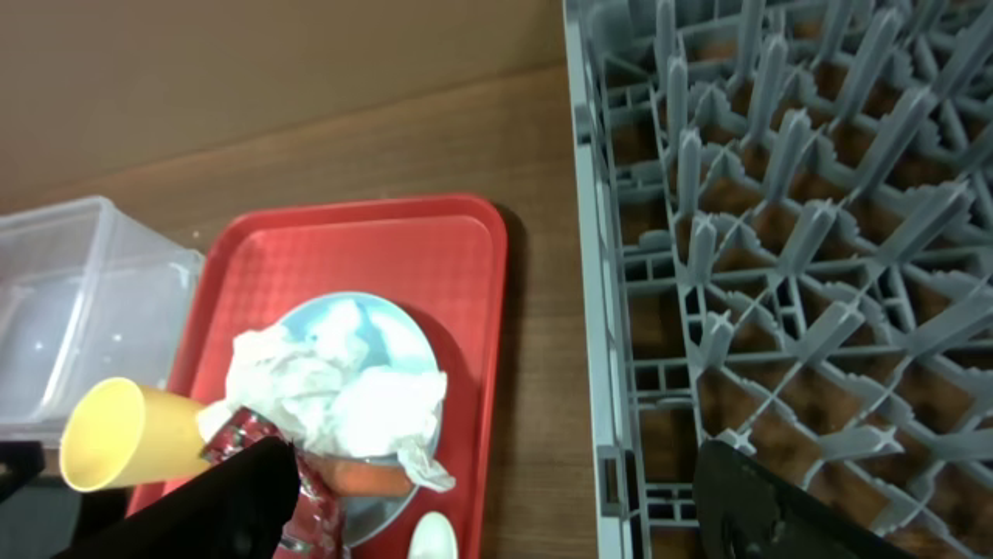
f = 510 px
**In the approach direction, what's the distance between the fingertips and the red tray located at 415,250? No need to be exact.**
approx. 31cm

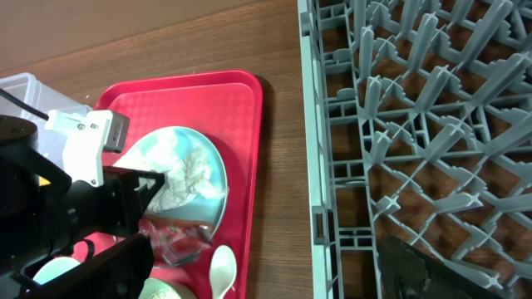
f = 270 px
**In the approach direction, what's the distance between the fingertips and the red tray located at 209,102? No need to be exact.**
approx. 31cm

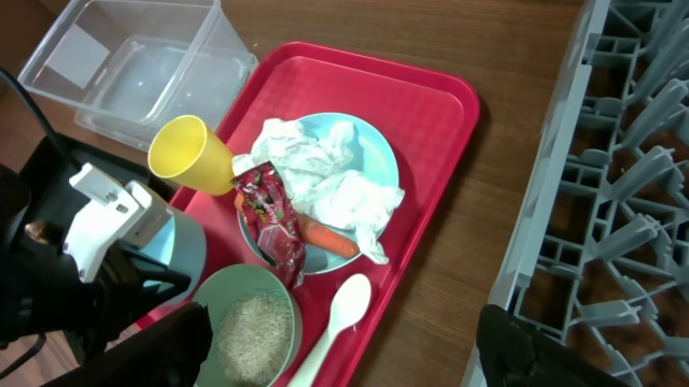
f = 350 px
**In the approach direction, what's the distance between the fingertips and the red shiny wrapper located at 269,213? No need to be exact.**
approx. 24cm

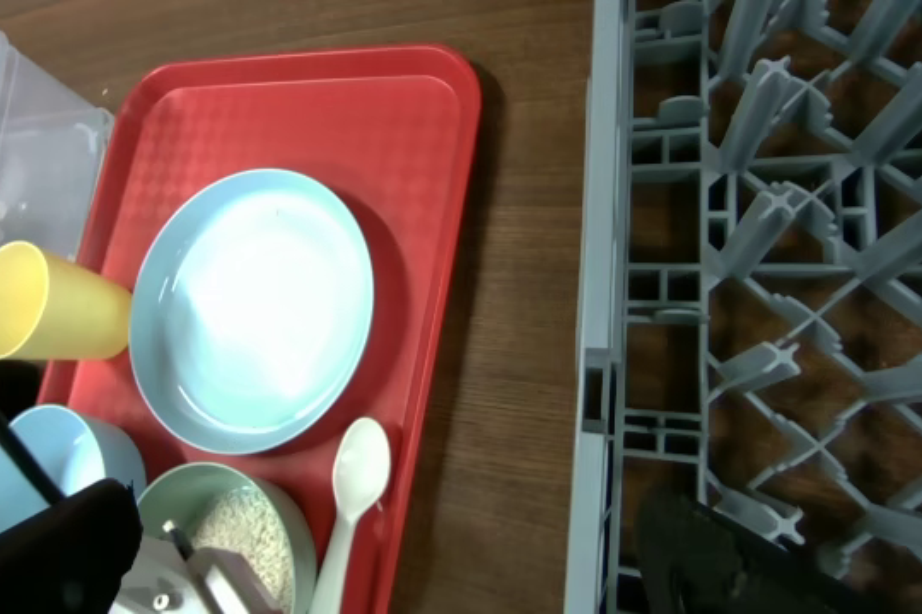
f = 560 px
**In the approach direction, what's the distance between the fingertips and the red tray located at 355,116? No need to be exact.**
approx. 32cm

